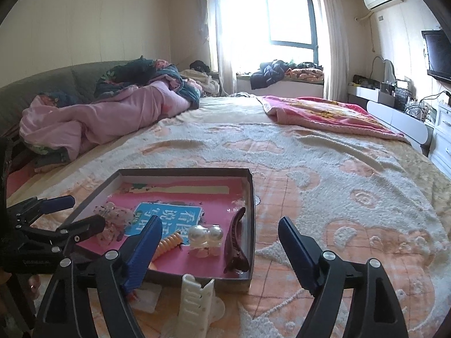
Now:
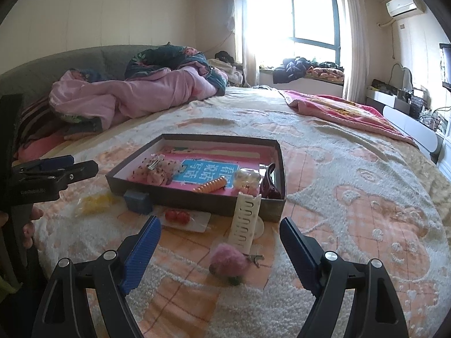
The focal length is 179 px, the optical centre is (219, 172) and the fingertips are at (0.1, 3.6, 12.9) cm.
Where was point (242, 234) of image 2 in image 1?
[191, 328]
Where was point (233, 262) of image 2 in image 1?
out of view
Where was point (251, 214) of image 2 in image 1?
[199, 307]
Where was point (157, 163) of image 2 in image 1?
[106, 214]
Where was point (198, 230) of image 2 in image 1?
[147, 309]
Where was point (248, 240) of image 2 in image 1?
[200, 335]
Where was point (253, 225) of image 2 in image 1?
[205, 318]
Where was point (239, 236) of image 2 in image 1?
[188, 329]
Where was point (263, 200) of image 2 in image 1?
[219, 281]
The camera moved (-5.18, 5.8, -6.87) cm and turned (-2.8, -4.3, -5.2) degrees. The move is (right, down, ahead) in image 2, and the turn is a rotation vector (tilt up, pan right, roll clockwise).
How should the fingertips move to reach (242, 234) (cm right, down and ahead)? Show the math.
Same point in image 1: (191, 328)
Lens distortion: too large to triangulate
Estimated depth ≈ 18.6 cm
Right of the camera ≈ 2.5 cm
Down from the camera ≈ 6.7 cm
Offset = (right, down, depth) - fingertips = (2.5, 6.7, 18.6) - (0.1, 3.6, 12.9) = (2.4, 3.1, 5.7) cm
Between the fingers? no
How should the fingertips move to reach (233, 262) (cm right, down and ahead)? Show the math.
Same point in image 1: out of view, so can't triangulate
Estimated depth ≈ 15.0 cm
Right of the camera ≈ 1.2 cm
Down from the camera ≈ 8.3 cm
Offset = (right, down, depth) - fingertips = (1.2, 8.3, 15.0) - (0.1, 3.6, 12.9) = (1.1, 4.7, 2.1) cm
Between the fingers? no
